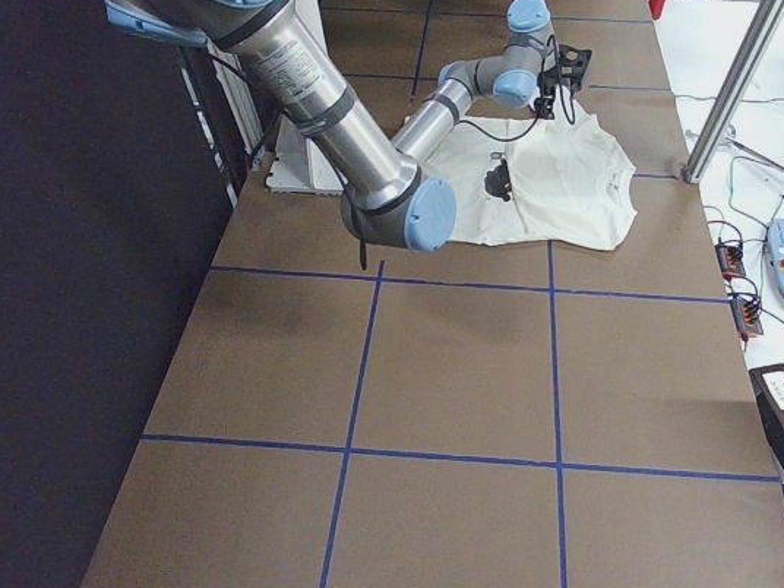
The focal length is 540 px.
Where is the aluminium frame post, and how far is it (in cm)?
(780, 2), 104.2 cm
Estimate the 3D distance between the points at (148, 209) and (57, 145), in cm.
25.2
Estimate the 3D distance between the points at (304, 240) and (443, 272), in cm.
35.5
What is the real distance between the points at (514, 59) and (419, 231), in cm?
43.5
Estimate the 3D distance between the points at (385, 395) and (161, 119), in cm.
71.3
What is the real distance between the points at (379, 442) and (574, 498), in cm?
37.2
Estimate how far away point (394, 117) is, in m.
1.60
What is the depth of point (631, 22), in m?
1.93
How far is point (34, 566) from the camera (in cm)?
84.0
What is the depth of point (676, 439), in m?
1.03
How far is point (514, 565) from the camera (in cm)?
91.0
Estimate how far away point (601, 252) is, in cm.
130.2
